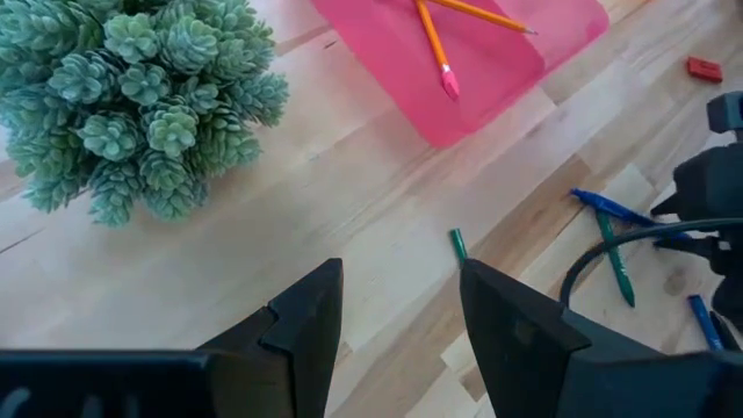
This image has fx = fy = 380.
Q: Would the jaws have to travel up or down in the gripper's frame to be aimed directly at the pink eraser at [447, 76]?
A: Up.
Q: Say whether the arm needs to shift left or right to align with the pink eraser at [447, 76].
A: Right.
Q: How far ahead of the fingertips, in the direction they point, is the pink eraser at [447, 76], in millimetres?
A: About 263 millimetres.
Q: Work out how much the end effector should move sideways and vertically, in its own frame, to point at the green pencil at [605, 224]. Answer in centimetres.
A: Right by 20.3 centimetres / down by 7.3 centimetres.
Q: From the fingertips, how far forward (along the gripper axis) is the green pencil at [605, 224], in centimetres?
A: About 22.4 centimetres.
